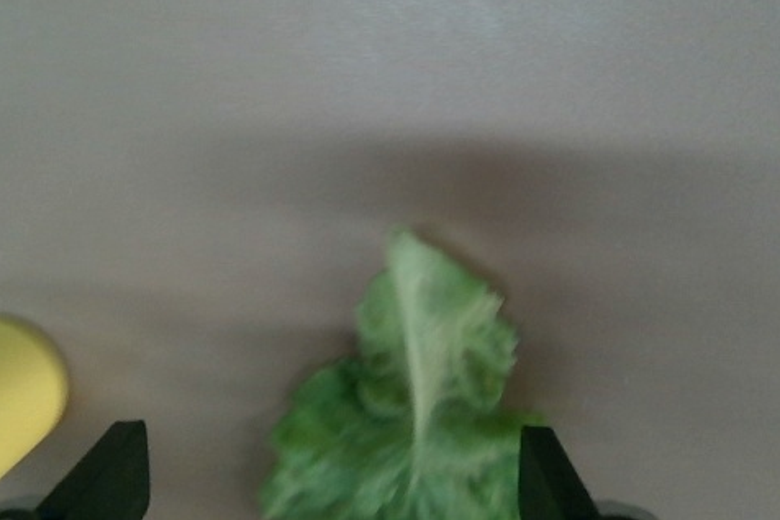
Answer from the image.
- The crinkly green lettuce leaf — left of the gripper or not?
(a) No
(b) Yes
- a
- Along the gripper's pointing direction, would the crinkly green lettuce leaf lie beyond a 41 mm advance?
(a) No
(b) Yes
- b
